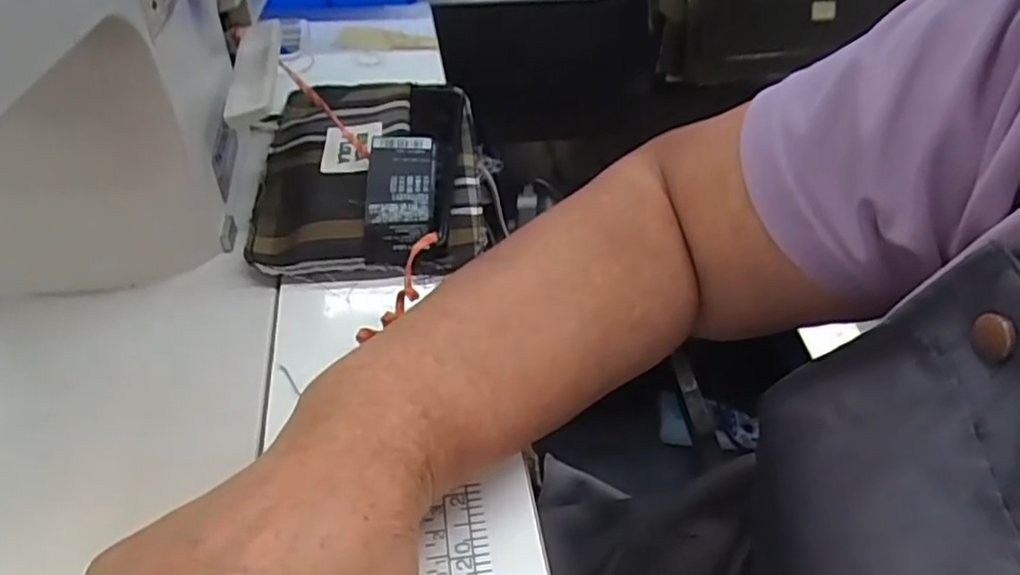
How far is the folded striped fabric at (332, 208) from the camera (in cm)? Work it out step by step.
Opposite edges: (246, 241), (490, 241)
Real size ~ 15.0 cm
Apparent size = 490 - 246 = 244 px
Focal length ~ 660 px
Depth = focal length * real size / apparent size = 660 * 15.0 / 244 = 40.6 cm
